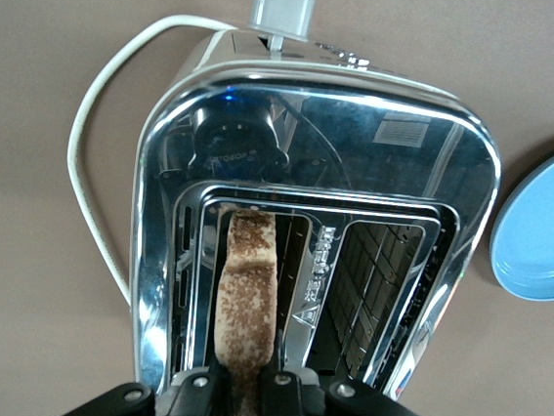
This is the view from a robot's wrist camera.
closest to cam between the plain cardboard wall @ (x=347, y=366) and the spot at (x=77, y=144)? I don't see a plain cardboard wall.
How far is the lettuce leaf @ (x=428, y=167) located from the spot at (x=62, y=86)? The camera can't see the lettuce leaf from here.
